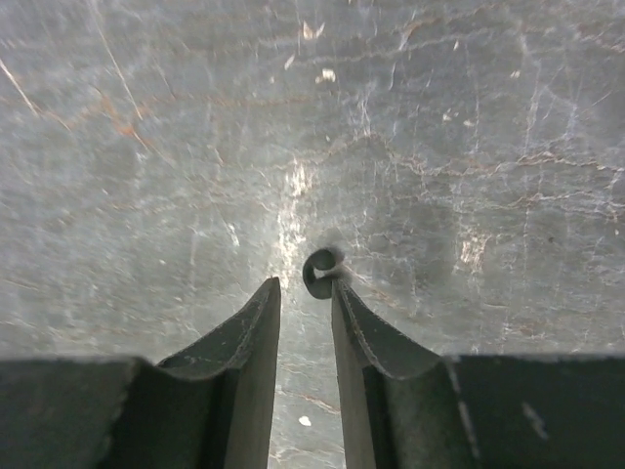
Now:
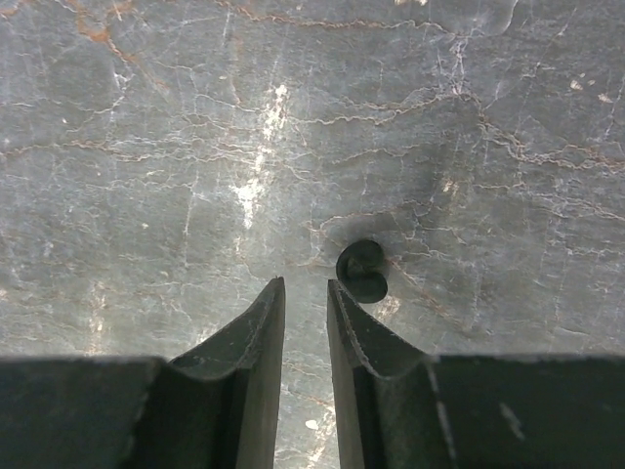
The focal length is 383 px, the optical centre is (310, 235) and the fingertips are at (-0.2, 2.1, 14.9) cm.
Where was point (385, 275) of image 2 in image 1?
[341, 278]
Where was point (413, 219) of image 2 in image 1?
[354, 230]
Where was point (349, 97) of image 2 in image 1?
[295, 147]
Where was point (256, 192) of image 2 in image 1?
[239, 225]
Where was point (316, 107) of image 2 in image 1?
[274, 158]
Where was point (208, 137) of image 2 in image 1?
[203, 189]
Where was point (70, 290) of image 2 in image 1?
[109, 323]
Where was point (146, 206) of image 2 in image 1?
[163, 247]
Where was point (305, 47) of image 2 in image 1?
[261, 119]
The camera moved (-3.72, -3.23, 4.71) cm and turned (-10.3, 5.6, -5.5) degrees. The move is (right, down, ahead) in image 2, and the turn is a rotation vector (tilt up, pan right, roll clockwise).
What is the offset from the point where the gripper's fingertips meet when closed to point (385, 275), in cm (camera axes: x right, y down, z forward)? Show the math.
In image 1: (341, 278)
Lens distortion: small
With the camera's turn undone = (341, 278) rotated by (10.3, -5.6, 5.5) degrees = (302, 210)
Disparity in x = 302 - 385 = -83 px
Pixels from centre = 302 - 310 = -8 px
Depth = (focal length × move right - pixels from centre × move ahead) / disparity = (383 × (-3.72) - (-8) × 4.71) / (-83) = (-1424.76 - (-37.68)) / (-83) = -1387.08 / (-83) = 16.7 cm
Right of the camera = (x - centre x) × depth / focal length = (385 - 310) × 16.7 / 383 = 3.3 cm
Down from the camera = (y - centre y) × depth / focal length = (275 - 235) × 16.7 / 383 = 1.7 cm
Offset = (right, down, depth) - fingertips = (3.3, 1.7, 16.7) - (-0.2, 2.1, 14.9) = (3.5, -0.4, 1.8) cm
Would closing now pinch that exact spot? maybe
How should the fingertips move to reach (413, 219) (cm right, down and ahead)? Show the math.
In image 1: (354, 230)
Lens distortion: small
With the camera's turn undone = (354, 230) rotated by (10.3, -5.6, 5.5) degrees = (320, 163)
Disparity in x = 320 - 413 = -93 px
Pixels from centre = 320 - 310 = 10 px
Depth = (focal length × move right - pixels from centre × move ahead) / disparity = (383 × (-3.72) - 10 × 4.71) / (-93) = (-1424.76 - 47.1) / (-93) = -1471.86 / (-93) = 15.8 cm
Right of the camera = (x - centre x) × depth / focal length = (413 - 310) × 15.8 / 383 = 4.2 cm
Down from the camera = (y - centre y) × depth / focal length = (219 - 235) × 15.8 / 383 = -0.7 cm
Offset = (right, down, depth) - fingertips = (4.2, -0.7, 15.8) - (-0.2, 2.1, 14.9) = (4.4, -2.8, 0.9) cm
Would closing now pinch that exact spot? no
